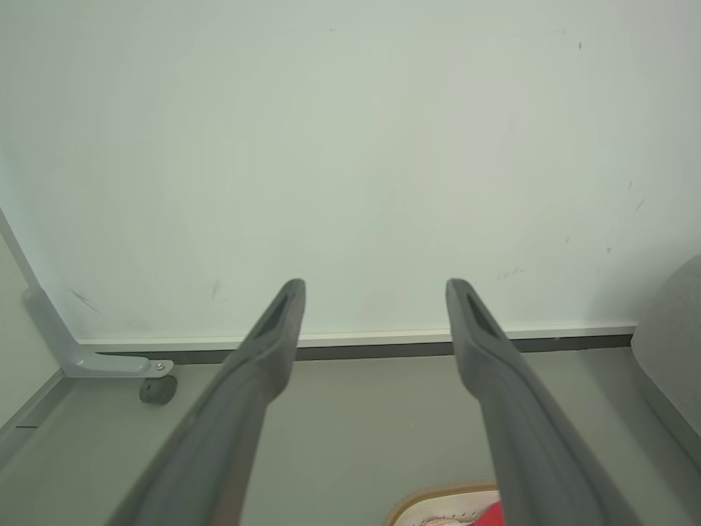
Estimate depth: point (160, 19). 49.1 cm.
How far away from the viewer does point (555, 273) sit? 66.1 cm.
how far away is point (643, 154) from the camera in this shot 55.1 cm.
